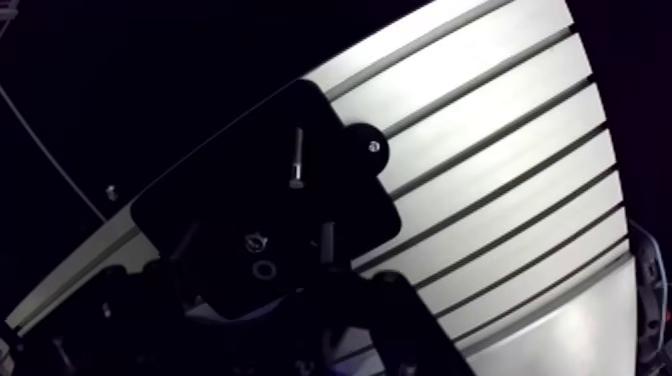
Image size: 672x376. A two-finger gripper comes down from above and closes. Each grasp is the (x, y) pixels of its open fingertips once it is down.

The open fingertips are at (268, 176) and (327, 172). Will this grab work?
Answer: Yes

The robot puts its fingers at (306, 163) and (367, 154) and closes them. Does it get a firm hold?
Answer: No

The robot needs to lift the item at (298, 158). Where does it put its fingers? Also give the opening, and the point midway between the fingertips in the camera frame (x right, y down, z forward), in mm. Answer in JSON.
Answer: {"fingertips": [[268, 174], [327, 160]], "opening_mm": 48, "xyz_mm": [-27, -24, 299]}

